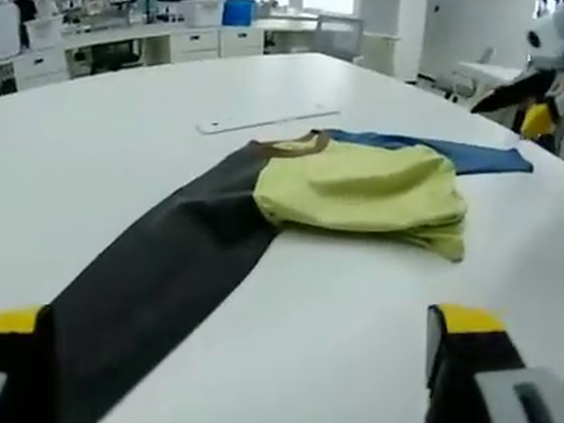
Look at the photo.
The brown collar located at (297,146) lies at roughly 46.9 cm from the camera.
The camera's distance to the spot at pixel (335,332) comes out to 23.4 cm.
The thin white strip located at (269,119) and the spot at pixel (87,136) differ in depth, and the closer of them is the spot at pixel (87,136).
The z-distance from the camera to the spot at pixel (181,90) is 69.3 cm.
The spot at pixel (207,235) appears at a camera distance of 30.0 cm.
